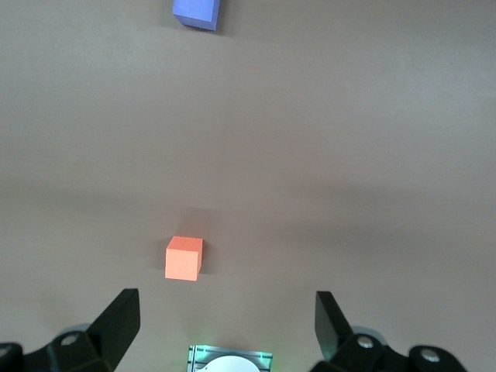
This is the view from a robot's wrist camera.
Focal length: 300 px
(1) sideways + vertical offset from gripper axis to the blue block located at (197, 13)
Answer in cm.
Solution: left: 6.6 centimeters; up: 28.7 centimeters
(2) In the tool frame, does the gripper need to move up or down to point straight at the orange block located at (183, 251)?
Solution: down
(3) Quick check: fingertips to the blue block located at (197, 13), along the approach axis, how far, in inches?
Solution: 12.7 inches
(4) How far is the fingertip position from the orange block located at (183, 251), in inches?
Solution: 16.2 inches
